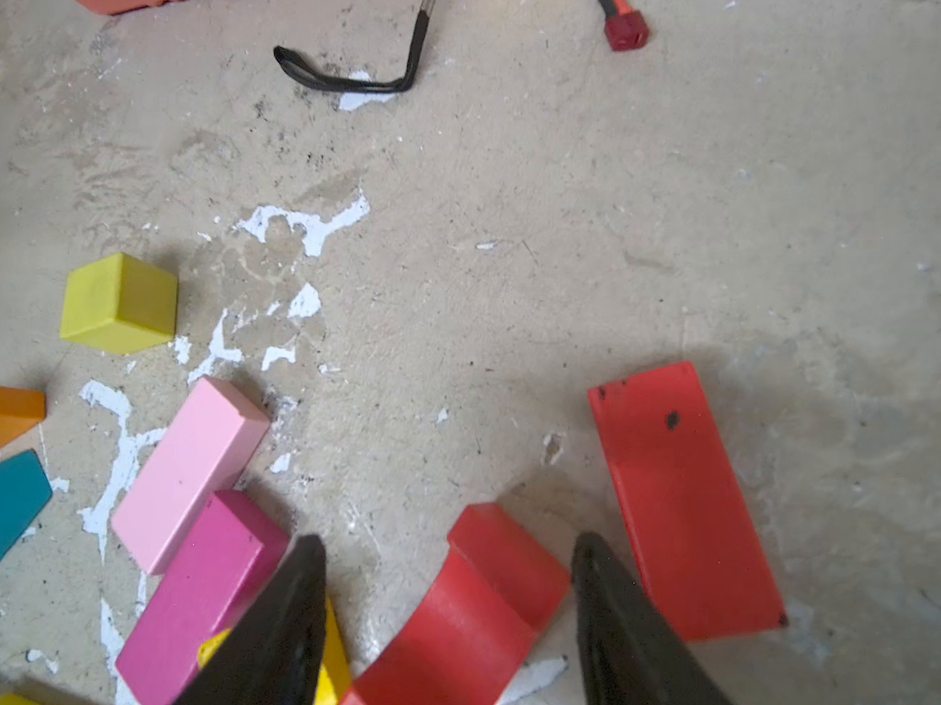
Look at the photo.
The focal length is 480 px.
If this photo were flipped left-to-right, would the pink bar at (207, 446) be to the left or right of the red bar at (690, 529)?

right

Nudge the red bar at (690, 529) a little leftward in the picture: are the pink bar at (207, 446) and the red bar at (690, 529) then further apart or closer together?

closer together

